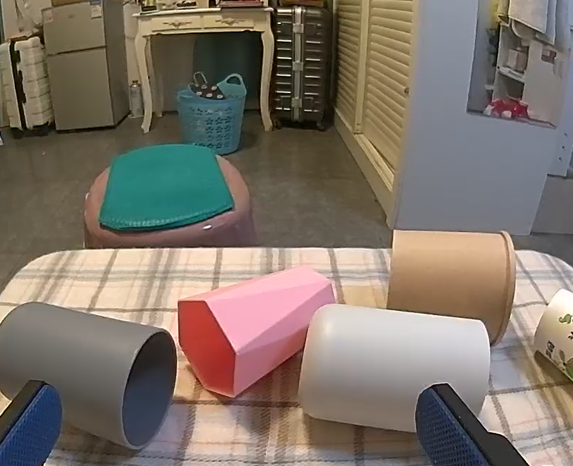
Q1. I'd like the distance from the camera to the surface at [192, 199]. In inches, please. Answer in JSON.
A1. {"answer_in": 23.5}

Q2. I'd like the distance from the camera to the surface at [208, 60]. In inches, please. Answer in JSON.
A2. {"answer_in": 96.3}

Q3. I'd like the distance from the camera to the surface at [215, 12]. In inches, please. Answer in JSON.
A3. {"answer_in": 82.0}

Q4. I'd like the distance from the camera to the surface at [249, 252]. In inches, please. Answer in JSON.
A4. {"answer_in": 15.9}

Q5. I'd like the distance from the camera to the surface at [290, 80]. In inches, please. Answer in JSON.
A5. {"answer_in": 90.1}

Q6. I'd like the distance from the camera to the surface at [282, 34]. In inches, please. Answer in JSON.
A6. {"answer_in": 85.5}

